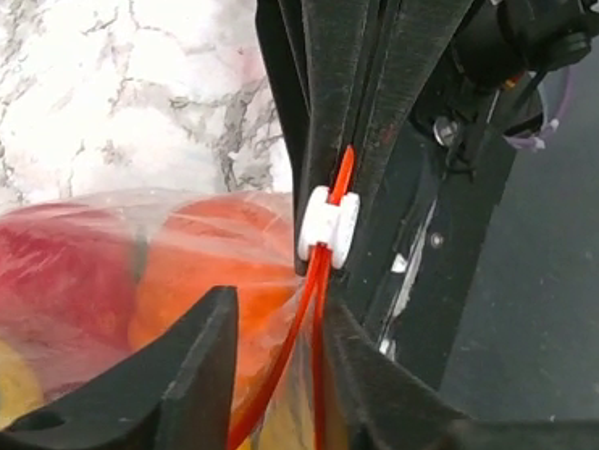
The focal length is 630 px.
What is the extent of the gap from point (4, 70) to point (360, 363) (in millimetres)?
355

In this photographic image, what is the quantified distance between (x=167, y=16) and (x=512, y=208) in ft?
1.113

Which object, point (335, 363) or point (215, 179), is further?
point (215, 179)

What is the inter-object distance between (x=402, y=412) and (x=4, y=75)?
0.371 m

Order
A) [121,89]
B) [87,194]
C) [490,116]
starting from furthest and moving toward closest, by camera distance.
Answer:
[490,116] > [121,89] > [87,194]

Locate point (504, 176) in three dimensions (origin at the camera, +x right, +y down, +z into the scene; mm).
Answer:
(187, -44, 576)

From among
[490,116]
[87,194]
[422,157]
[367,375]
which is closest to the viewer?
[367,375]

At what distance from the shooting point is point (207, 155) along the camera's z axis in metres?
0.433

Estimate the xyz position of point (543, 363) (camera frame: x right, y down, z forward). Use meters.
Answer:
(0.212, 0.121, 0.546)

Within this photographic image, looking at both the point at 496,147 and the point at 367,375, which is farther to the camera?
the point at 496,147

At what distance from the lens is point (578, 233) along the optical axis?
610 mm

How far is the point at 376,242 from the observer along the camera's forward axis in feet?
1.606

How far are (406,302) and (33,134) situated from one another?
28.9 centimetres

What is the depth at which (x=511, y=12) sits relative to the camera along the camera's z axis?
498 mm

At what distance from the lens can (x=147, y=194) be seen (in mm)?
398

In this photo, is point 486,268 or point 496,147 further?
point 496,147

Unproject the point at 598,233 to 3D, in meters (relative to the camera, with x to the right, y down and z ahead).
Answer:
(0.296, 0.008, 0.624)

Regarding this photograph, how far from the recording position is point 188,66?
441 millimetres

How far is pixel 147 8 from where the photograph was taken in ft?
1.430

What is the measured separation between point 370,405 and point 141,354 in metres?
0.040

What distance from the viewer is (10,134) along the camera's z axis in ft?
1.219

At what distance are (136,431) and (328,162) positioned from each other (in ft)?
0.266

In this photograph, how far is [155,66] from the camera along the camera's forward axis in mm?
429
